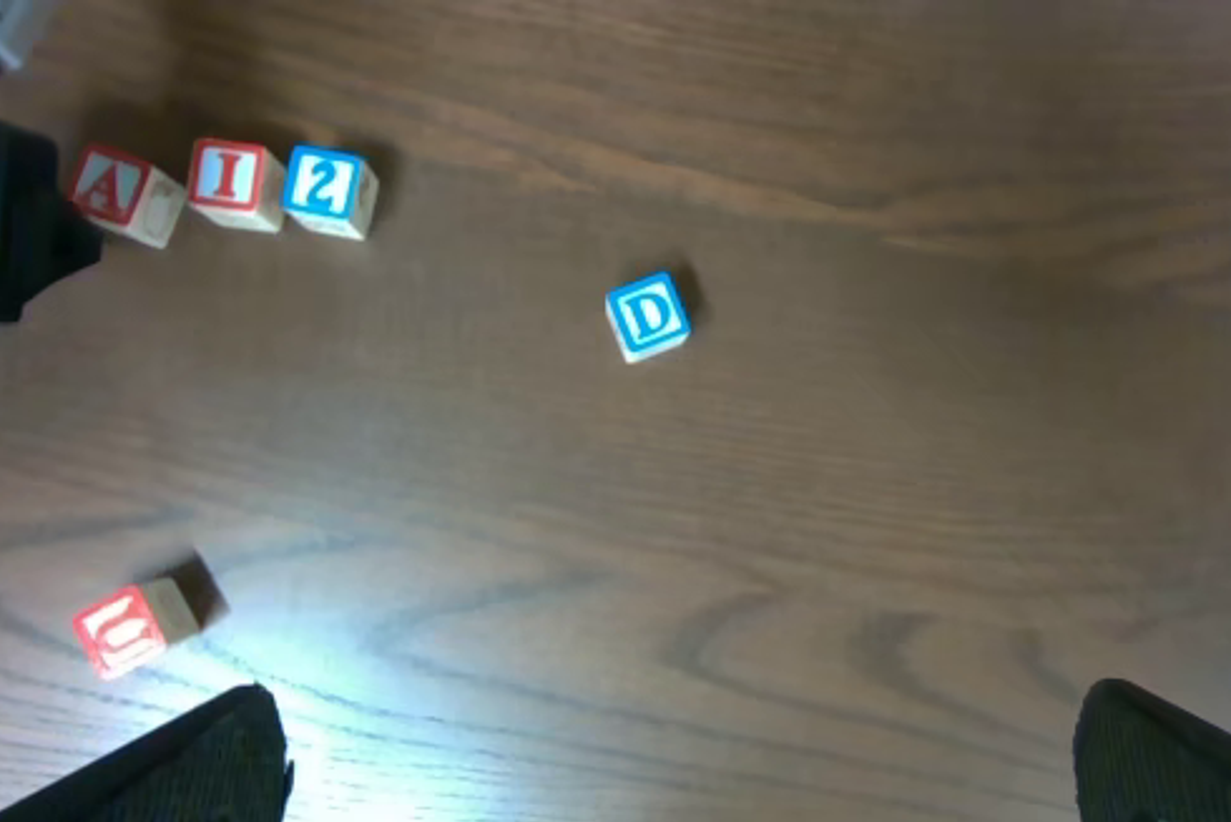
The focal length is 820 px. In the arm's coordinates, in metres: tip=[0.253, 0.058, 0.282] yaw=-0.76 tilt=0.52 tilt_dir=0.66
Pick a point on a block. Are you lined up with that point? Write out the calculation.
Block: at (332, 187)
Spot straight below the gripper: (617, 573)
Gap right in the picture ~ -0.127 m
Gap up in the picture ~ 0.167 m
Picture right, in the arm's axes = (cos(yaw), sin(yaw)) = (cos(-0.76), sin(-0.76)) = (0.725, -0.689)
Picture up, in the arm's axes = (-sin(yaw), cos(yaw)) = (0.689, 0.725)
Move = gap right * picture right + gap up * picture up = -0.127 * (0.725, -0.689) + 0.167 * (0.689, 0.725) = (0.023, 0.209) m
Goal = tip + move = (0.253, 0.058) + (0.023, 0.209) = (0.276, 0.267) m
Length of the move = sqrt(0.023**2 + 0.209**2) = 0.210 m
Lined up (within 0.02 m)? 0.210 >= 0.02, so no
